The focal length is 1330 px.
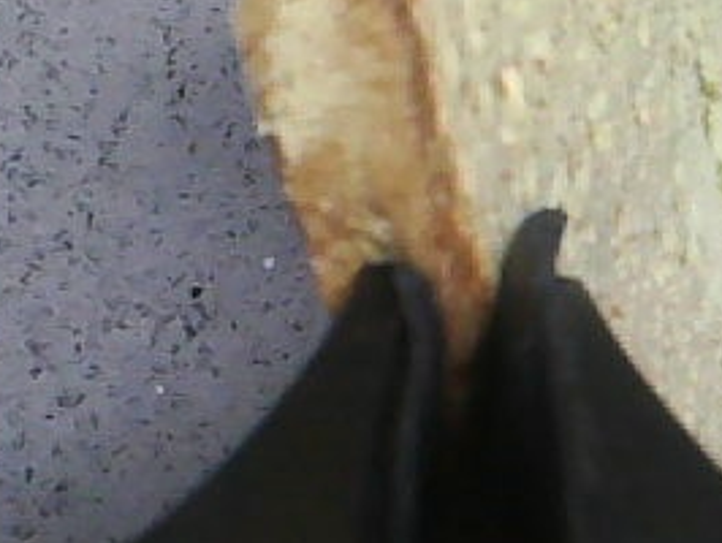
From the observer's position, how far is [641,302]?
0.148 metres

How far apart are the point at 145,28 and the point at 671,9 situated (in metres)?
0.164

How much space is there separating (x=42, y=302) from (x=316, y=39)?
6.71 inches

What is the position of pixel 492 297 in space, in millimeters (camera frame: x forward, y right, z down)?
(119, 12, 2)

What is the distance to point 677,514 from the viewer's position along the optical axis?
82mm

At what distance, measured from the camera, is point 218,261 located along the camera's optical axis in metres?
0.284

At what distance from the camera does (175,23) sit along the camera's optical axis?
0.301m

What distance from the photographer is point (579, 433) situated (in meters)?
0.091

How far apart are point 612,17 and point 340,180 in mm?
45

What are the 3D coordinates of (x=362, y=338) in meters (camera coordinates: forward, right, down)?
(0.107, 0.000, 0.005)

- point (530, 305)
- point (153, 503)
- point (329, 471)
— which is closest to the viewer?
point (329, 471)

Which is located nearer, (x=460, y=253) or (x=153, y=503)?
(x=460, y=253)

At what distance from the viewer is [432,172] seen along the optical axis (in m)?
0.116

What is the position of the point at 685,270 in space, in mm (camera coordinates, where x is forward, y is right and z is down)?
(160, 39, 0)

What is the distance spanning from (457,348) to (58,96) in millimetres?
191

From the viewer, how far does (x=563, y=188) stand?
134 millimetres

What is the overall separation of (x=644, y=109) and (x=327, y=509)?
0.085 meters

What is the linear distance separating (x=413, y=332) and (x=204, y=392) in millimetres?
170

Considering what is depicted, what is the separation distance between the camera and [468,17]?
120mm

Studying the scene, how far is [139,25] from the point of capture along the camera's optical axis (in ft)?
0.981

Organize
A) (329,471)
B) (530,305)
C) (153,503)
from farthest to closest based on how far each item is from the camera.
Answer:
(153,503), (530,305), (329,471)
